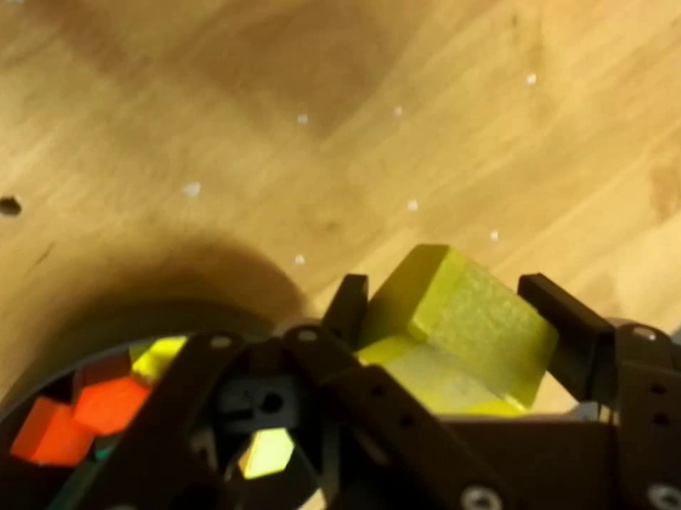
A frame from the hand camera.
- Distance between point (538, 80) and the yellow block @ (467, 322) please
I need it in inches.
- about 8in
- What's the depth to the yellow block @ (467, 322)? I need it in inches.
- about 5in
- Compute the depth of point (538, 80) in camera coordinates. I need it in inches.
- about 11in
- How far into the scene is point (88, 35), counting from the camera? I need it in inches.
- about 8in
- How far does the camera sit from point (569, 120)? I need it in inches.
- about 12in
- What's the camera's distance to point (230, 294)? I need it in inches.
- about 11in
